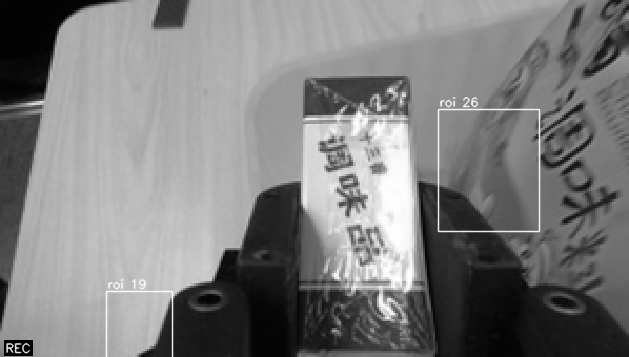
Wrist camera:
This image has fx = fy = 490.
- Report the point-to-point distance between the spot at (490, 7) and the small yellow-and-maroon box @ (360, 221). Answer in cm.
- approx. 28.6 centimetres
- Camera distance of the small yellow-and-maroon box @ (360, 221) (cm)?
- approx. 8.2 centimetres
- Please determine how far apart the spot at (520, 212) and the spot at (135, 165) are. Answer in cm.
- approx. 21.9 centimetres
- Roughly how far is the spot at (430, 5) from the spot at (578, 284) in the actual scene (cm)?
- approx. 25.2 centimetres
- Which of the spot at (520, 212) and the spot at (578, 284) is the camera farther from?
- the spot at (520, 212)
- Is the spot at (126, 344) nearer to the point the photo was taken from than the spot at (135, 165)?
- yes
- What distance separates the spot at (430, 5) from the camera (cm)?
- approx. 32.6 centimetres
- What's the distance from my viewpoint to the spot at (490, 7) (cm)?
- approx. 32.0 centimetres
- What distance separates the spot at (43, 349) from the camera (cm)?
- approx. 23.8 centimetres
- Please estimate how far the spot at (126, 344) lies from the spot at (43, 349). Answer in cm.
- approx. 4.3 centimetres
